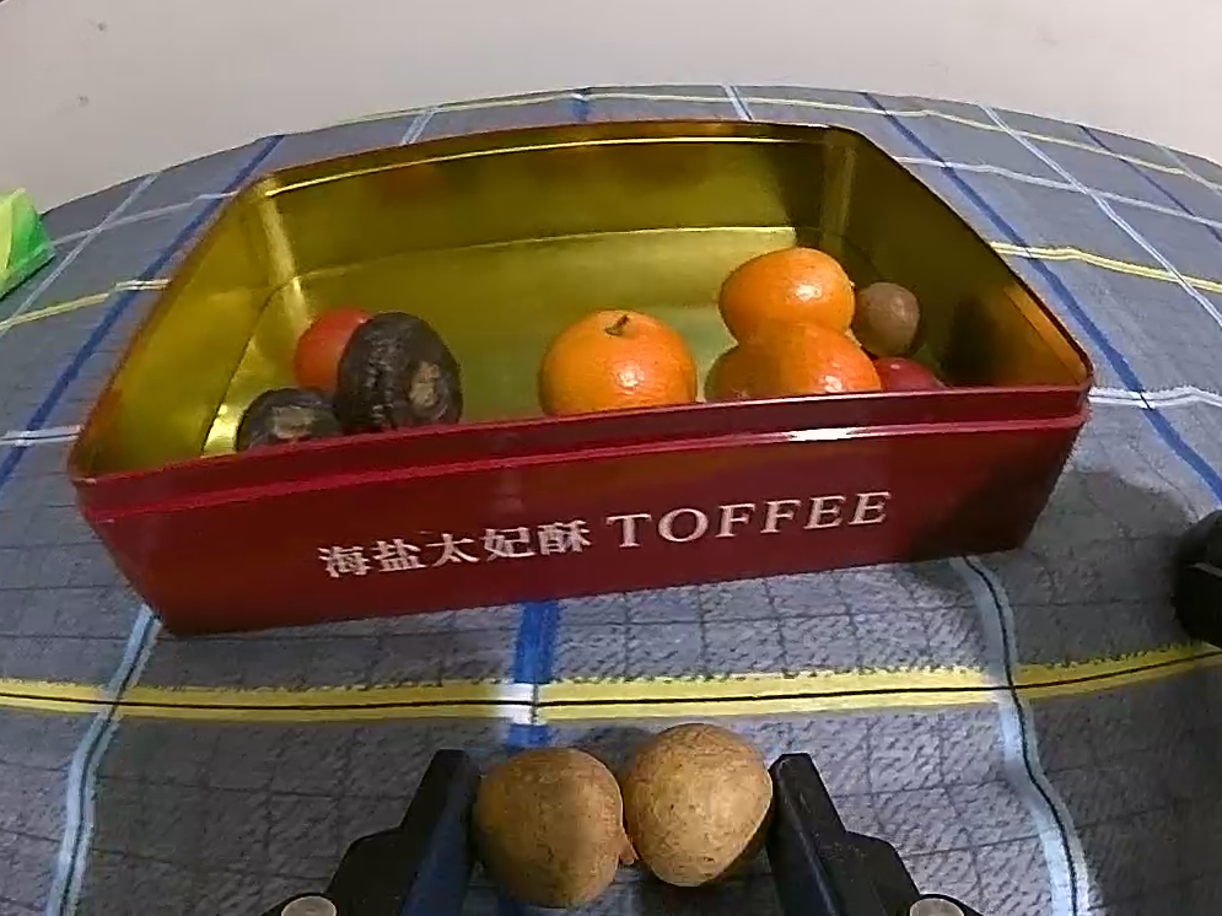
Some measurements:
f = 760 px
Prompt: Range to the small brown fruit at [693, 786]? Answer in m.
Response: 0.105 meters

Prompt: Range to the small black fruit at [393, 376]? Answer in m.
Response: 0.174 meters

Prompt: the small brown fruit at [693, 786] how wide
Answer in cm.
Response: 2.3 centimeters

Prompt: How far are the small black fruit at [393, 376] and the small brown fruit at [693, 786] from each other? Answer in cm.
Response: 12.4 centimeters

